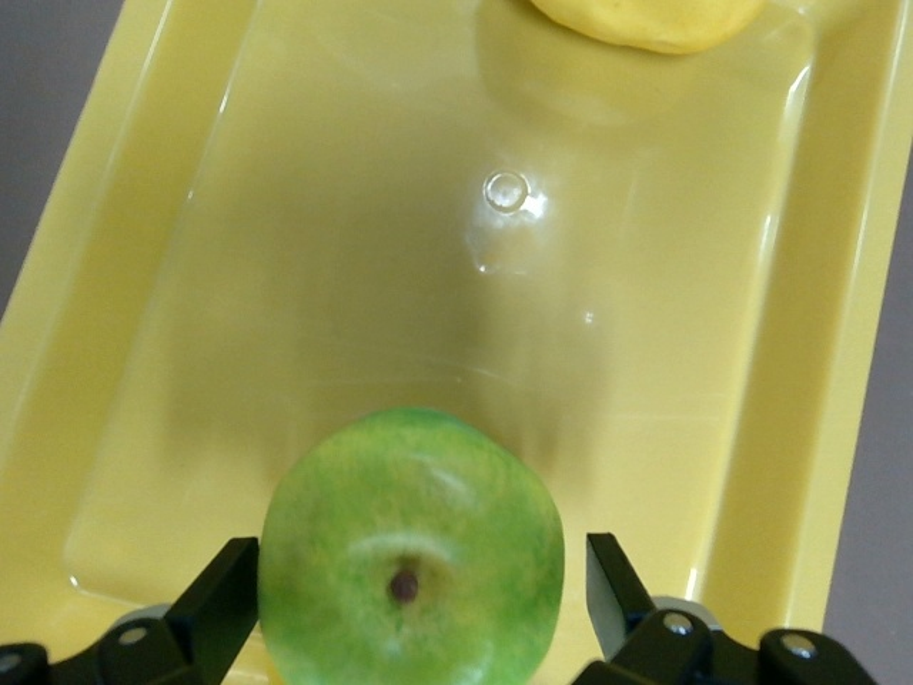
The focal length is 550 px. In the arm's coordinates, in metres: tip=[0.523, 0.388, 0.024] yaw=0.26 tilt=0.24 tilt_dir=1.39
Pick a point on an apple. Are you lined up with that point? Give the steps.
Apple: at (414, 538)
Spot straight below the gripper: (423, 545)
Error right in the picture ≈ -0.004 m
Error up in the picture ≈ 0.013 m
Picture right, in the arm's axes = (cos(yaw), sin(yaw)) = (cos(0.26), sin(0.26)) = (0.966, 0.257)
Picture up, in the arm's axes = (-sin(yaw), cos(yaw)) = (-0.257, 0.966)
Move = error right × picture right + error up × picture up = -0.004 × (0.966, 0.257) + 0.013 × (-0.257, 0.966) = (-0.007, 0.012) m
Goal = tip + move = (0.523, 0.388) + (-0.007, 0.012) = (0.516, 0.400) m
Length of the move = √((-0.007)² + 0.012²) = 0.014 m
Lined up (within 0.02 m)? 0.014 < 0.02, so yes
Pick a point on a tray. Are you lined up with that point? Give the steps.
Tray: at (328, 213)
Spot straight below the gripper: (423, 545)
Error right in the picture ≈ -0.031 m
Error up in the picture ≈ 0.110 m
Picture right, in the arm's axes = (cos(yaw), sin(yaw)) = (cos(0.26), sin(0.26)) = (0.966, 0.257)
Picture up, in the arm's axes = (-sin(yaw), cos(yaw)) = (-0.257, 0.966)
Move = error right × picture right + error up × picture up = -0.031 × (0.966, 0.257) + 0.110 × (-0.257, 0.966) = (-0.058, 0.098) m
Goal = tip + move = (0.523, 0.388) + (-0.058, 0.098) = (0.465, 0.486) m
Length of the move = √((-0.058)² + 0.098²) = 0.114 m
Lined up (within 0.02 m)? 0.114 ≥ 0.02, so no
